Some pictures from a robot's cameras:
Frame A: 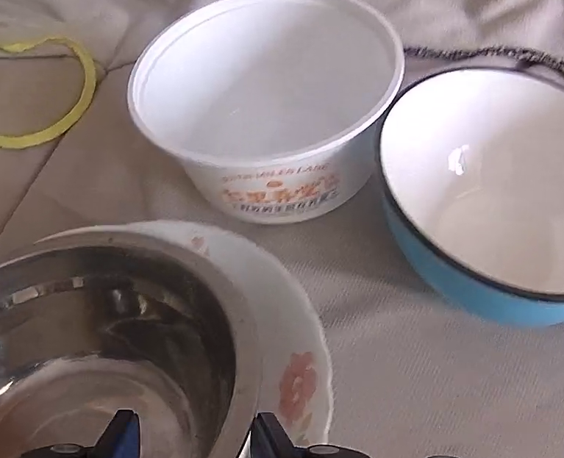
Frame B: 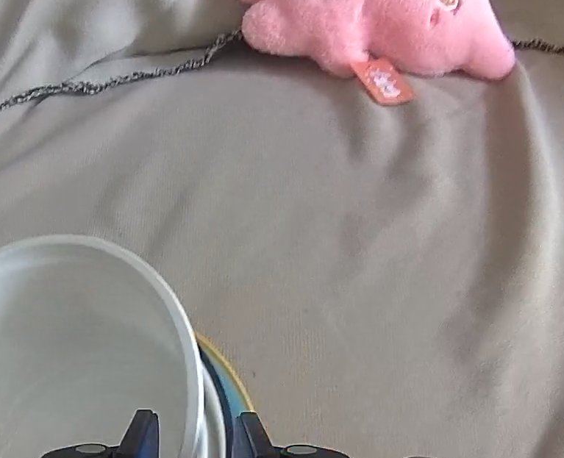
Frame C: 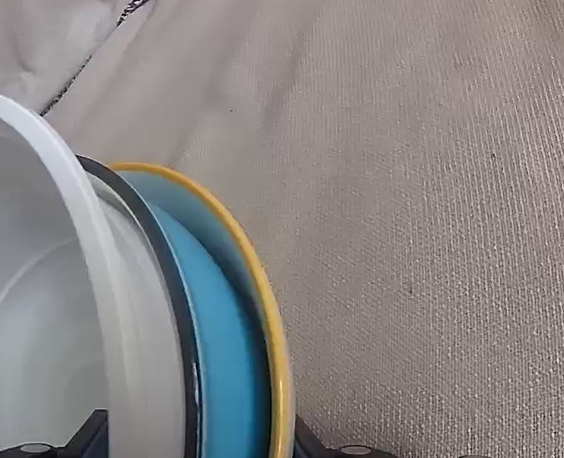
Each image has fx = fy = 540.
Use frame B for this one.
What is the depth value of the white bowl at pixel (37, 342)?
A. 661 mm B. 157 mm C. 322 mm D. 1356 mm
B
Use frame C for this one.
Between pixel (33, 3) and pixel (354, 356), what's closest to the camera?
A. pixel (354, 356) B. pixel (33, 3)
A
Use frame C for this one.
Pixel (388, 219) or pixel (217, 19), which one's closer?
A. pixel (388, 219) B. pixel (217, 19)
A
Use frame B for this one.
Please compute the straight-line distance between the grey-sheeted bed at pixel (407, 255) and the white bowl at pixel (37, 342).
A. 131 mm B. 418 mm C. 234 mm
C
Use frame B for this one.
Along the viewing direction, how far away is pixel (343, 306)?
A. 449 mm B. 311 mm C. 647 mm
B
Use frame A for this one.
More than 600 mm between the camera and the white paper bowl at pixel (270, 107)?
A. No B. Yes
A
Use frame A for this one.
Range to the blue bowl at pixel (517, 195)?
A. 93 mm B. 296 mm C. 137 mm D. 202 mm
B
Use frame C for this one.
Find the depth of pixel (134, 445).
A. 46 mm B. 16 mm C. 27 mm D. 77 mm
D
